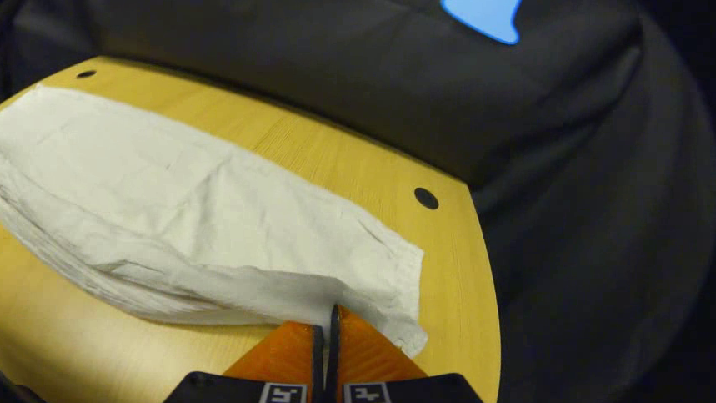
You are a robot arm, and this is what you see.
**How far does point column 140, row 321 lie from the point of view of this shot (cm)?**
14.4

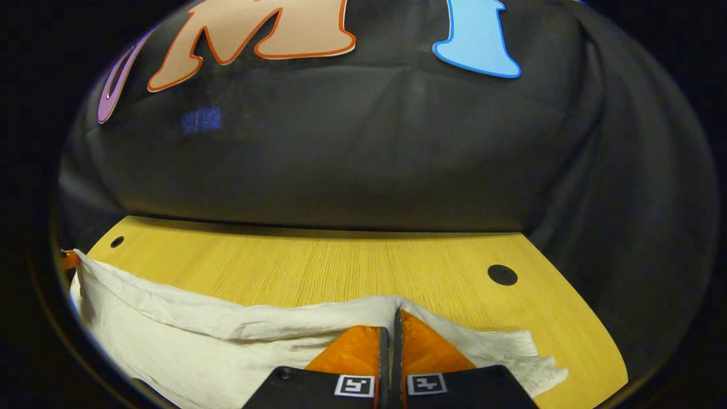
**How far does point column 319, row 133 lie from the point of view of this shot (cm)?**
29.2

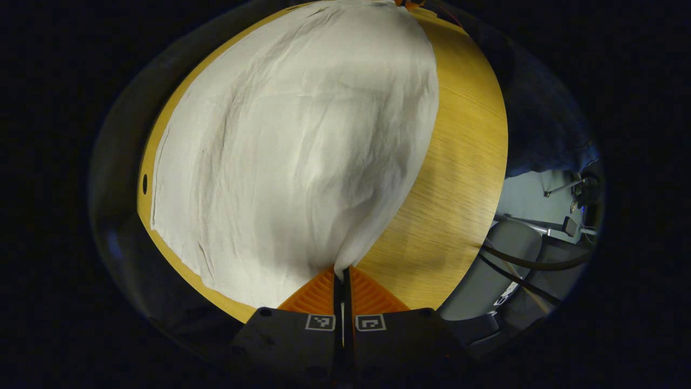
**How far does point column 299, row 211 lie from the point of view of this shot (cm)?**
14.3

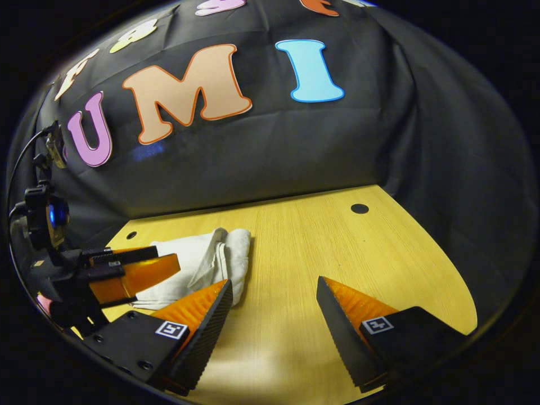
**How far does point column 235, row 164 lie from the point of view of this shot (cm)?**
52.5

